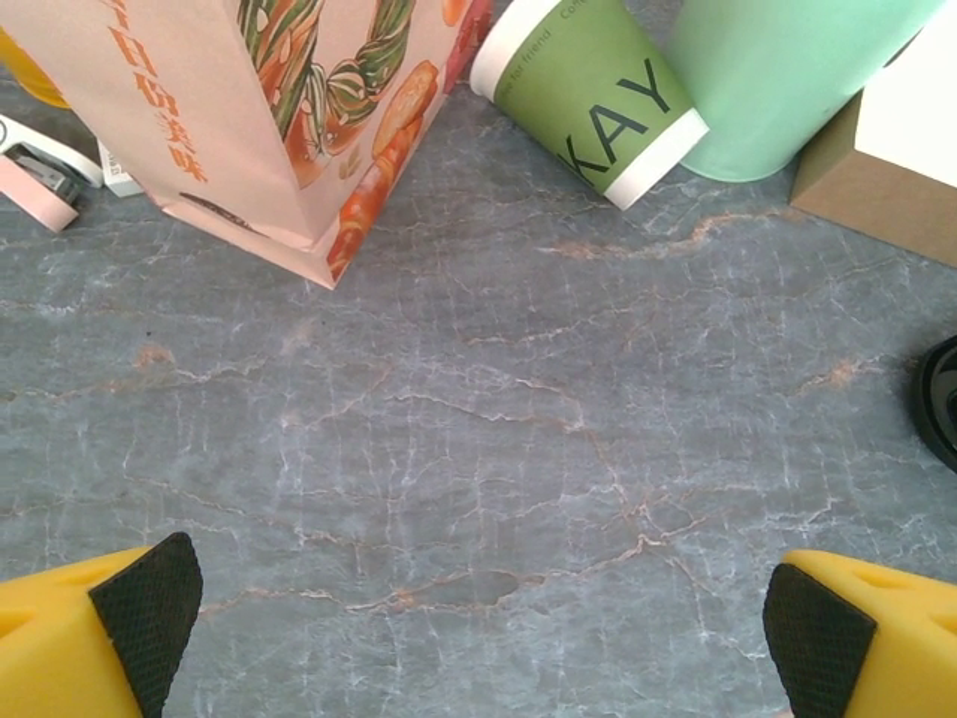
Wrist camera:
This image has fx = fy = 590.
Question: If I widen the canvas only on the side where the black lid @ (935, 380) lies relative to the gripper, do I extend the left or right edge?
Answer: right

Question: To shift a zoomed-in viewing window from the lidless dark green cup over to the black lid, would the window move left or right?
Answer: right

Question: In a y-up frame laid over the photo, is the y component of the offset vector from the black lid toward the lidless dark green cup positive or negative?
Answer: positive

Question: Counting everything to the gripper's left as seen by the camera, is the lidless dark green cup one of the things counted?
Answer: no

